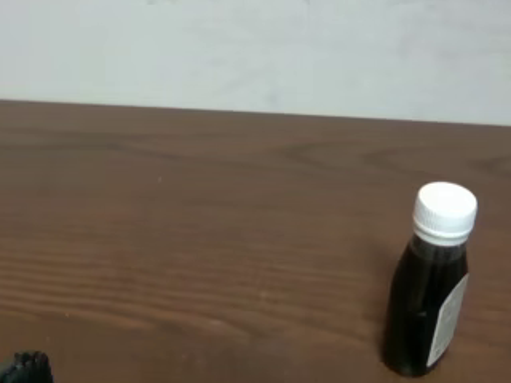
Question: Toward the bottle in the image: is the white cap seen at <446, 203> moved up or down?
Answer: down

Question: Left or right: which lateral move takes the gripper toward the white cap seen at <446, 203>?
Answer: right

Question: Seen in this image, does the bottle lie right or left of the gripper?
Answer: right

